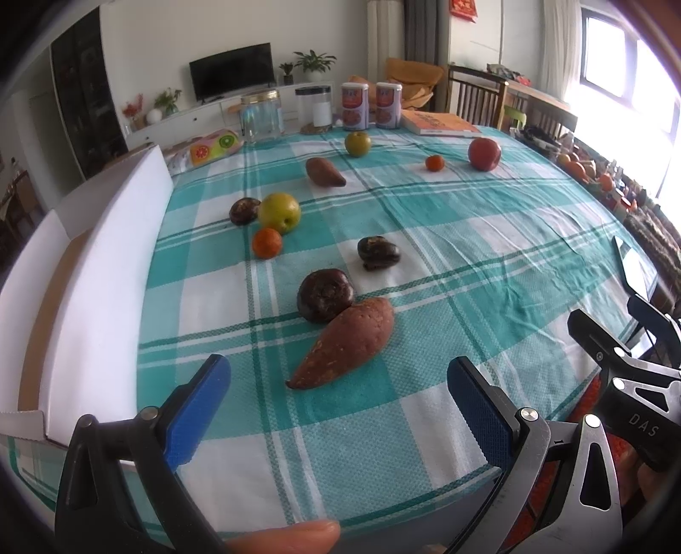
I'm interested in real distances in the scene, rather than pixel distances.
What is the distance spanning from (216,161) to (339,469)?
572mm

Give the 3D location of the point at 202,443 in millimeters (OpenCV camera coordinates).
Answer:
(-101, 121, 151)

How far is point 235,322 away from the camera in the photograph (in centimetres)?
22.2

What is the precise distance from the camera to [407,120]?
55.6 centimetres

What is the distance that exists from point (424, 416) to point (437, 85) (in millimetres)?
2787

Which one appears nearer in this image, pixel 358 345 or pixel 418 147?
pixel 358 345

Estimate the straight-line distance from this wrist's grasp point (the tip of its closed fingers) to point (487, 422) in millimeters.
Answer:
81

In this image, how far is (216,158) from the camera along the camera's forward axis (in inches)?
18.69

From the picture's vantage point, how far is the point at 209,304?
236 millimetres

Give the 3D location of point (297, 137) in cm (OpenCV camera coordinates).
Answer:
(-9.2, -33.1, 53.5)

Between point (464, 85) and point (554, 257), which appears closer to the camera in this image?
point (554, 257)

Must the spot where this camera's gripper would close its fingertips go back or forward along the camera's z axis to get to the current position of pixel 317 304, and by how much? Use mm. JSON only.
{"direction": "forward", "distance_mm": 76}

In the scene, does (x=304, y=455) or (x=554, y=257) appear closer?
(x=304, y=455)

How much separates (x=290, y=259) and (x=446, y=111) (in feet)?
8.527

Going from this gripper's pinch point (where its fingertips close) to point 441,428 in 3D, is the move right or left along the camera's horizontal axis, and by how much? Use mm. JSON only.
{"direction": "right", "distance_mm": 74}

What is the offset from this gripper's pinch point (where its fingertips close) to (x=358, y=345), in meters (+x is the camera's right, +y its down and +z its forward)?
(0.014, 0.008, 0.042)

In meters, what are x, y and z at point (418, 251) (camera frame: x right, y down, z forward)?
(0.087, -0.033, 0.271)

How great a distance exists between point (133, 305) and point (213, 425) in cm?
15.5

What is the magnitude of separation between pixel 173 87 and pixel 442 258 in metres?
3.111

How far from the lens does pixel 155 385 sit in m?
0.179

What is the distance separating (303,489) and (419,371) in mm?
121

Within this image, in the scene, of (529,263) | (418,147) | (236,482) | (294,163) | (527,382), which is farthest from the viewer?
(418,147)

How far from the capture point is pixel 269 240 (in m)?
0.257

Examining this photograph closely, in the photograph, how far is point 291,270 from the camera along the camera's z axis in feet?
0.857

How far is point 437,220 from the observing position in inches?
12.22

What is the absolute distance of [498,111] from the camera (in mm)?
1414

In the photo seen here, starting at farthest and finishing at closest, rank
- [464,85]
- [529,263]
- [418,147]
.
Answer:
[464,85]
[418,147]
[529,263]
